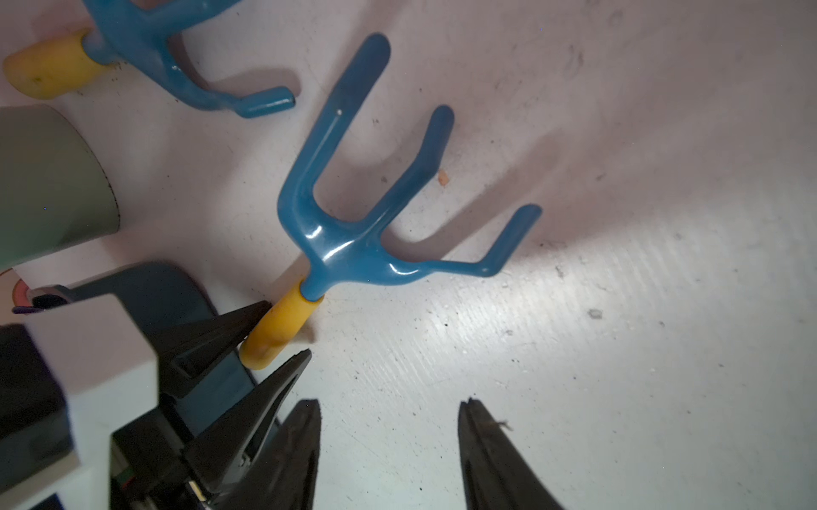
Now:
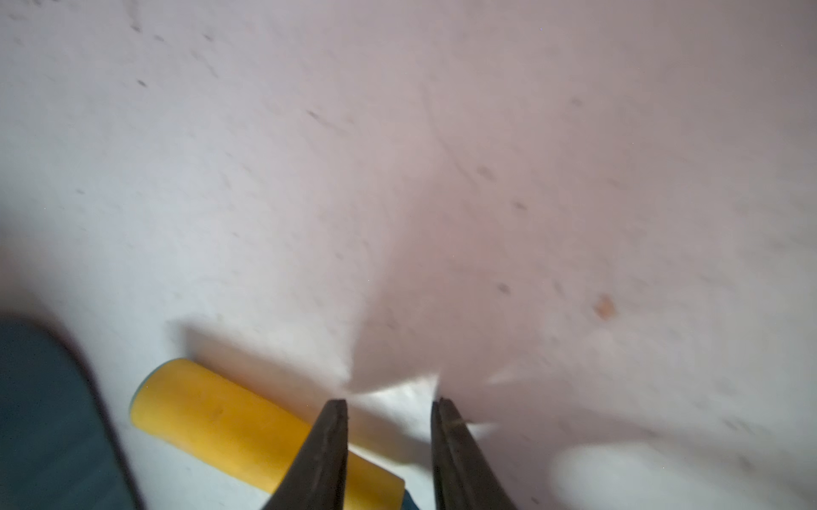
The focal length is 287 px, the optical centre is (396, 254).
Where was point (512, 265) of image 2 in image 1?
[391, 164]
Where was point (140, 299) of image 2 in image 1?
[214, 235]
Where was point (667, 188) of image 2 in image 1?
[459, 85]
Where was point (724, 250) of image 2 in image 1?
[506, 119]
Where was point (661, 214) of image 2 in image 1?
[461, 104]
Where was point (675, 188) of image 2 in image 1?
[463, 83]
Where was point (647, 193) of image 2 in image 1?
[448, 91]
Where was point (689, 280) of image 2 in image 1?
[492, 147]
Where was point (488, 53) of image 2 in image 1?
[335, 25]
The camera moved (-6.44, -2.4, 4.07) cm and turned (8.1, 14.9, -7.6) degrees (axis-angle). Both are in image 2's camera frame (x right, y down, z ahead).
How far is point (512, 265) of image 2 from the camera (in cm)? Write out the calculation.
Match in image 1: (391, 164)
Lens distortion: small
Corrected for the turn = (391, 164) rotated by (-8.1, -14.9, 7.6) degrees = (325, 200)
Parallax in x = 325 - 512 = -187 px
Pixels from centre = 325 - 396 = -71 px
Depth = (focal length * move right - pixels from centre * move ahead) / parallax = (287 * (-6.44) - (-71) * 4.07) / (-187) = (-1848.28 - (-288.97)) / (-187) = -1559.31 / (-187) = 8.3 cm
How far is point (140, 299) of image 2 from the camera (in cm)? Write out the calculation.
Match in image 1: (214, 235)
Lens distortion: small
Corrected for the turn = (214, 235) rotated by (-8.1, -14.9, 7.6) degrees = (90, 241)
Parallax in y = 241 - 299 = -58 px
Pixels from centre = 241 - 254 = -13 px
Depth = (focal length * move down - pixels from centre * move ahead) / parallax = (287 * (-2.4) - (-13) * 4.07) / (-58) = (-688.8 - (-52.91)) / (-58) = -635.89 / (-58) = 11.0 cm
